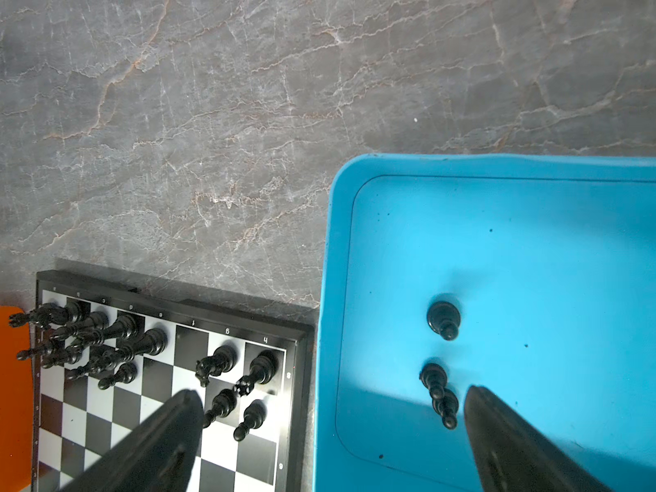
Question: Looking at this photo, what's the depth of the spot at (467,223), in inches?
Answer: 6.6

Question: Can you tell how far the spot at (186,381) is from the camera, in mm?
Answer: 219

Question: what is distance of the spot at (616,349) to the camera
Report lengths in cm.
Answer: 14.9

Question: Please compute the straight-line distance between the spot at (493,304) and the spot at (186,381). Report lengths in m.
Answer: 0.229

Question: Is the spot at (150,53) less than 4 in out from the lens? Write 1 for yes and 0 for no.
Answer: 0

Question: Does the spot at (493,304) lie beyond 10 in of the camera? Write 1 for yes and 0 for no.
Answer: 0

